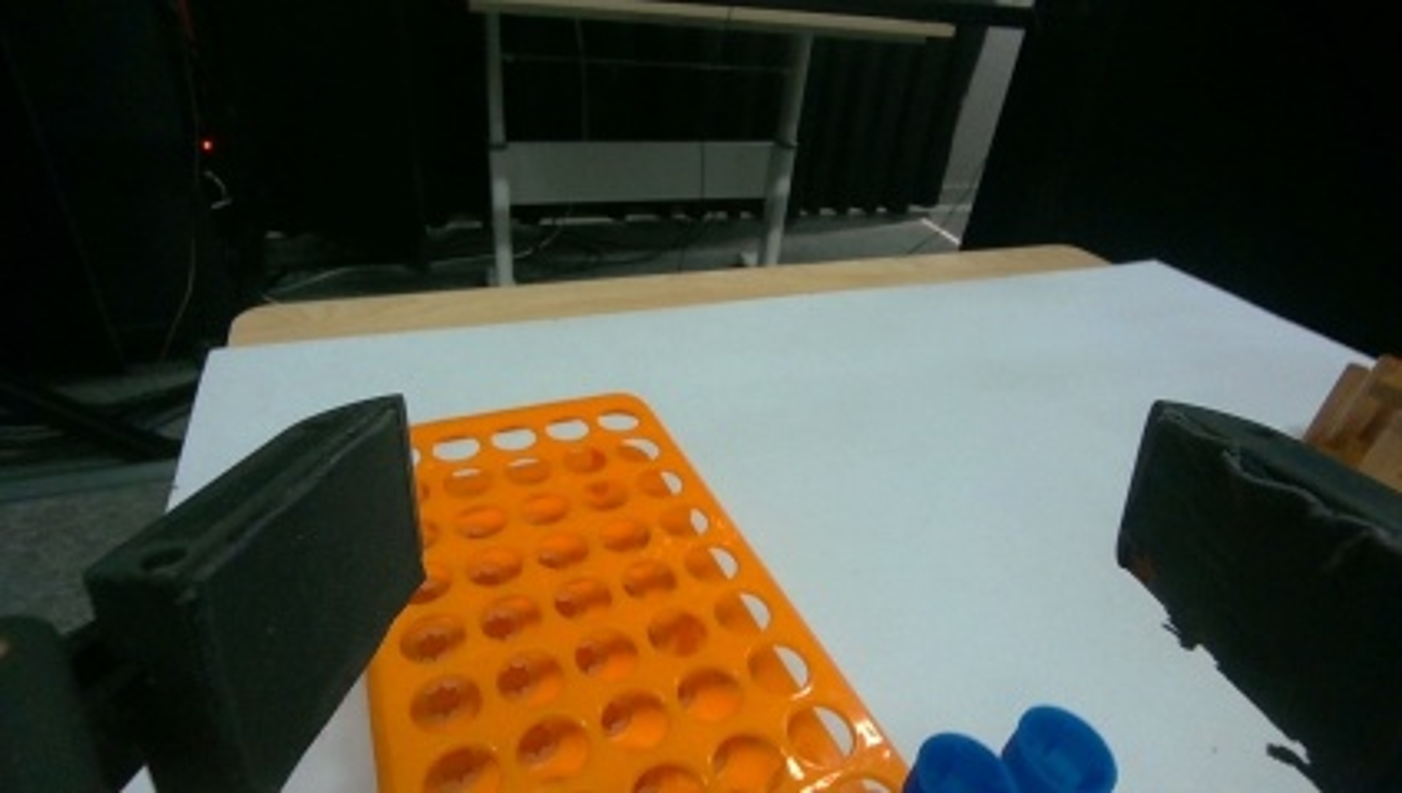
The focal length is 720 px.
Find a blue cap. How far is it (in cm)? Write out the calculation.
Location: (1059, 758)
Edges: (1006, 750), (1106, 750)
Span in pixels = 1106 − 1006 = 100 px
Actual span ≈ 1.8 cm
Distance from the camera = focal length × actual span / span in pixels = 720 × 1.8 / 100 = 13.0 cm
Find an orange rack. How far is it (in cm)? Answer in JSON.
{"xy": [600, 662], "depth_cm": 21.6}
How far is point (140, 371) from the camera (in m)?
1.331
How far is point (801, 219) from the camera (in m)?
2.632
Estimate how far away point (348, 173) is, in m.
1.660
